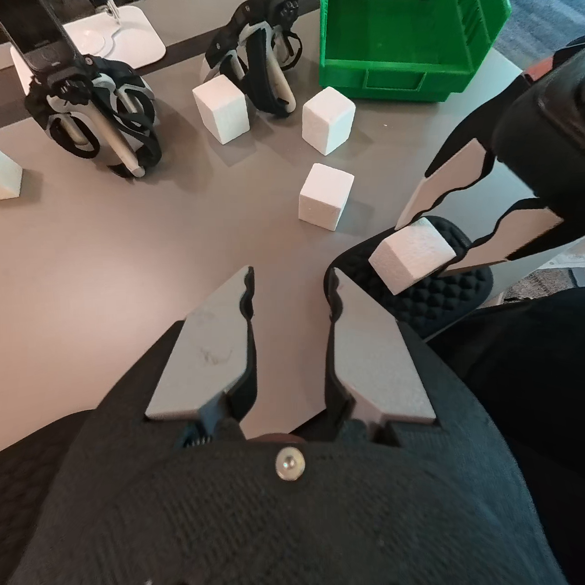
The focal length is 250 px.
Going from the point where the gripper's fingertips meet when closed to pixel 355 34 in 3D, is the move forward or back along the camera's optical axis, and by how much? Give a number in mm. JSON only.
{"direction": "forward", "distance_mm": 270}

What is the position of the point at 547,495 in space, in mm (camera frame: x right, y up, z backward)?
(126, -101, -122)

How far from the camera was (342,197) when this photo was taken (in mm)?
270

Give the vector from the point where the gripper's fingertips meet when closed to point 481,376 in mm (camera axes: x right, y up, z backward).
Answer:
(180, -94, -80)

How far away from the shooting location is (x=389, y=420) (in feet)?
0.203

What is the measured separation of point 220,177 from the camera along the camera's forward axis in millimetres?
338

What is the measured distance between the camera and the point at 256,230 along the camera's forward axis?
313mm

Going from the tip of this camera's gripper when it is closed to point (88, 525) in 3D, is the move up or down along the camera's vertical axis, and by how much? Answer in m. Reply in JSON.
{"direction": "down", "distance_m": 0.055}

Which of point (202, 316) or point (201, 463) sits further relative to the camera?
point (202, 316)

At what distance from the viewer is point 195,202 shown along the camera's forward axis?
1.069 ft

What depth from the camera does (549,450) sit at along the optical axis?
147mm

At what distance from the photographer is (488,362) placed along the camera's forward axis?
23.7 cm

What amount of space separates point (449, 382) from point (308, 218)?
0.870 feet

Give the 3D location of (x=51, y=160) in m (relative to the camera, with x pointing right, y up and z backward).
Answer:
(-0.339, 0.185, -0.345)

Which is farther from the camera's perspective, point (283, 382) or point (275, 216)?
point (275, 216)

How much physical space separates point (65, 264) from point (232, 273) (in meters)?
0.204

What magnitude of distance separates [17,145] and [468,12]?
2.182 feet

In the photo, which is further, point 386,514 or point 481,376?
point 481,376

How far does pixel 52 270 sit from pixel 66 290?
35 mm

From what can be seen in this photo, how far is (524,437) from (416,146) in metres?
0.361

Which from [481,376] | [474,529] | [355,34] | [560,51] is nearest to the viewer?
[474,529]

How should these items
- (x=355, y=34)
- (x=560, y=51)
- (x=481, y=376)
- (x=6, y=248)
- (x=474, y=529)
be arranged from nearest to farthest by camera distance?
(x=474, y=529), (x=560, y=51), (x=481, y=376), (x=6, y=248), (x=355, y=34)

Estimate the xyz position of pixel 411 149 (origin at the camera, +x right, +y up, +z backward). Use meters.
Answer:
(0.171, 0.205, -0.352)

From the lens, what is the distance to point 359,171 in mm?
340

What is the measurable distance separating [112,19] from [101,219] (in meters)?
0.414

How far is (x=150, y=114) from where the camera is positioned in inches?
13.07

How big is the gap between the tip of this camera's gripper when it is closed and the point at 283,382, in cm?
15.4
